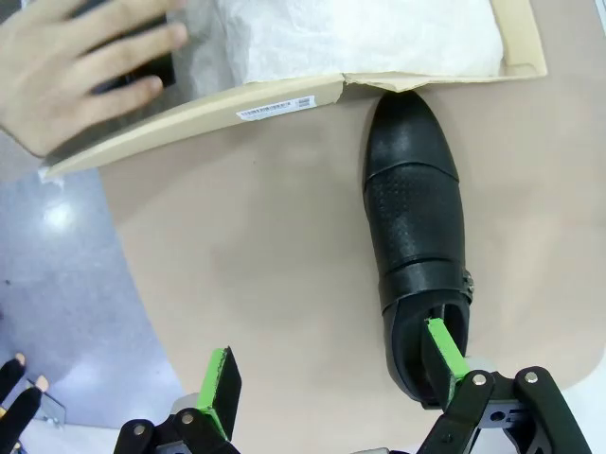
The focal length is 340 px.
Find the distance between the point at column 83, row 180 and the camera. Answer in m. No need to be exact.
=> 1.13
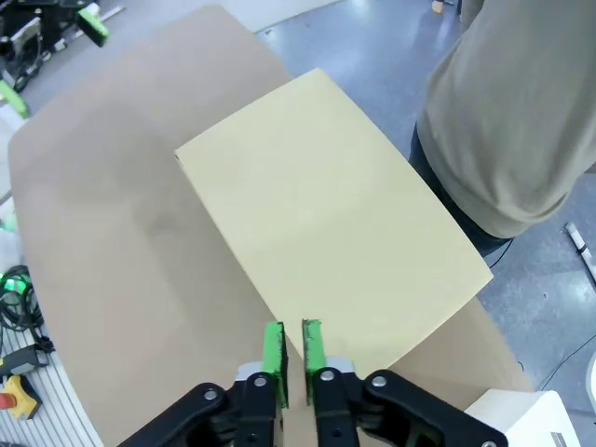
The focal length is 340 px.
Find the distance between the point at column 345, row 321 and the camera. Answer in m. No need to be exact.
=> 0.31
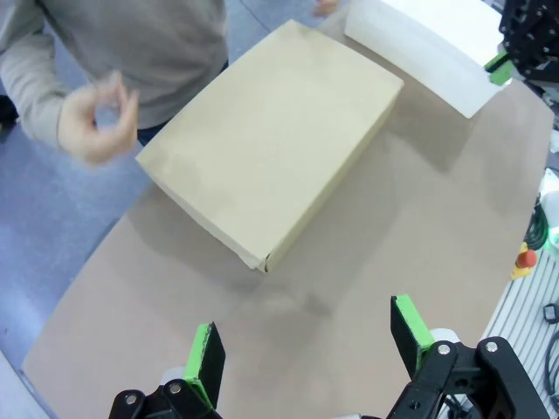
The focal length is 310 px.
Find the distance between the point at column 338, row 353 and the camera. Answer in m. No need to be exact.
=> 0.44
